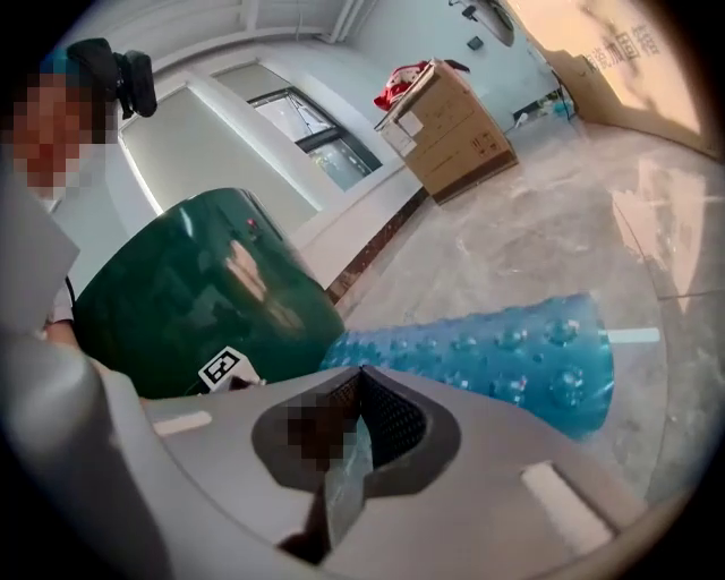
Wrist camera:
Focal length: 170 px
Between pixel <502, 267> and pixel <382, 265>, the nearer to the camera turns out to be pixel <502, 267>.
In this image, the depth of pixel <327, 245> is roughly 92 centimetres.
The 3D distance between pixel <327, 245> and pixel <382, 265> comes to 33 centimetres.
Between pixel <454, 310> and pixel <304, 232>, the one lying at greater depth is pixel <304, 232>.
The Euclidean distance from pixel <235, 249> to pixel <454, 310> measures 44 centimetres.
